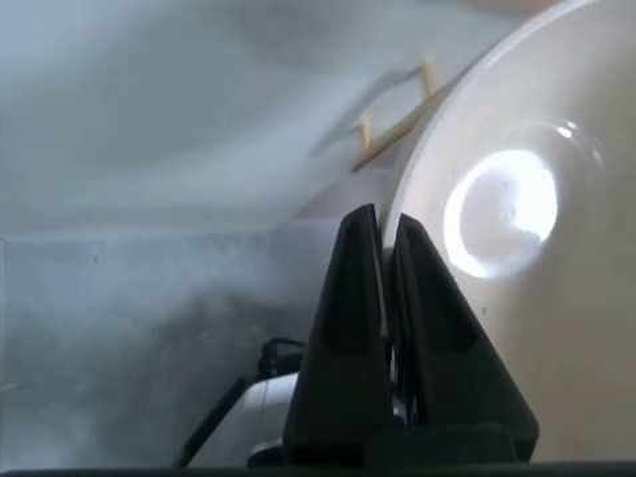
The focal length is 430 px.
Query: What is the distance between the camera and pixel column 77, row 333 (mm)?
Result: That's 783 millimetres.
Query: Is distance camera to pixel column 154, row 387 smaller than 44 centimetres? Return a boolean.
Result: false
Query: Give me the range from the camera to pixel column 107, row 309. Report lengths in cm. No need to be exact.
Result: Roughly 80 centimetres from the viewpoint.
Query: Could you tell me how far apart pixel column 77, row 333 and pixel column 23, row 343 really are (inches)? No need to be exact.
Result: roughly 3 inches
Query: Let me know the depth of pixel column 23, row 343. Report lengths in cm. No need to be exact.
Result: 75 centimetres.
